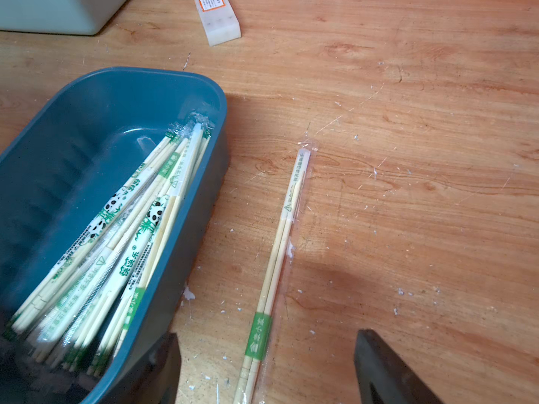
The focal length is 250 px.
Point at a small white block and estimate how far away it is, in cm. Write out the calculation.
Pixel: (220, 23)
Opposite edges: (202, 23), (233, 13)
Size in pixels = sqrt((233 - 202)^2 + (23 - 13)^2) = 33 px
Physical size: about 4.7 cm
Distance from the camera = focal length * physical size / size in pixels = 250 * 4.7 / 33 = 35.6 cm
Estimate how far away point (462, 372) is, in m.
0.164
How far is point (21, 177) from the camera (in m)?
0.207
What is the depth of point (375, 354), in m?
0.082
